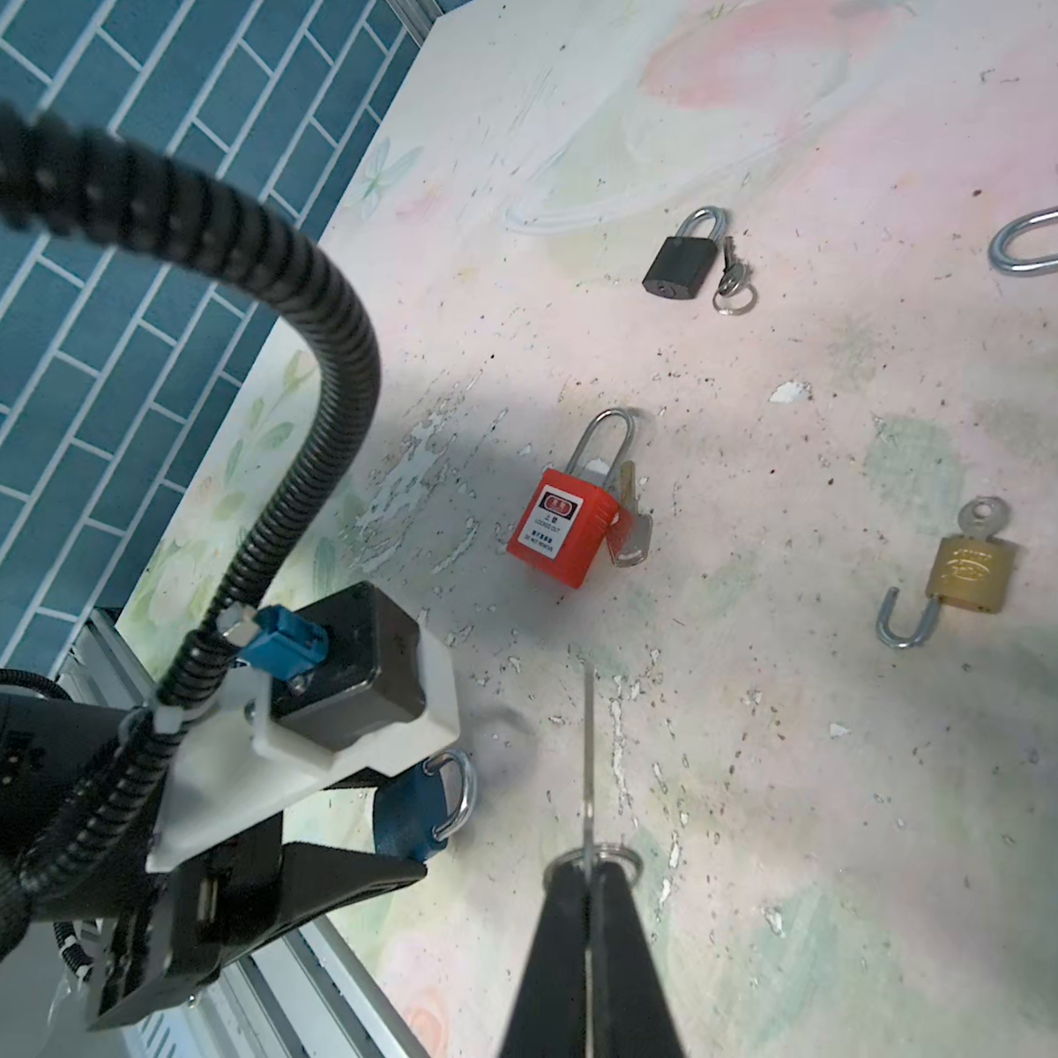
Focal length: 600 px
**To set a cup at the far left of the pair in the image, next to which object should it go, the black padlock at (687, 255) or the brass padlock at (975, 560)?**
The black padlock

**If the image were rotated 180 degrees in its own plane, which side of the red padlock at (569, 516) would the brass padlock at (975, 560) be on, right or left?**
Left

